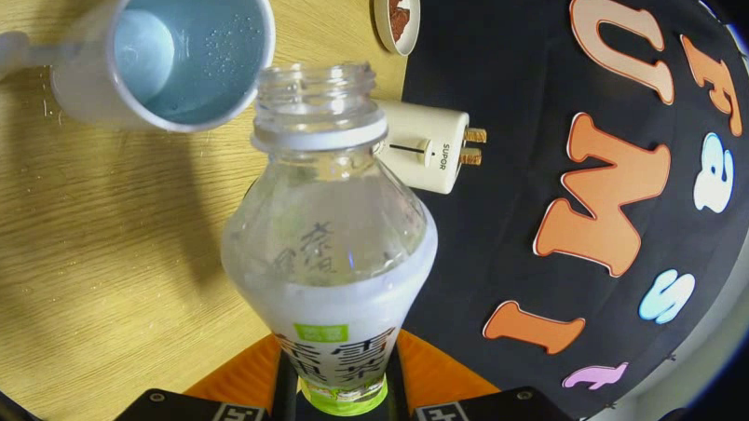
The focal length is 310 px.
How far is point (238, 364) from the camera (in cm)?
10.2
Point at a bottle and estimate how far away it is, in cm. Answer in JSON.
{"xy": [332, 232], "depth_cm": 6.6}
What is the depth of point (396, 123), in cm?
38.1
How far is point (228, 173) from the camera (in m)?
0.27
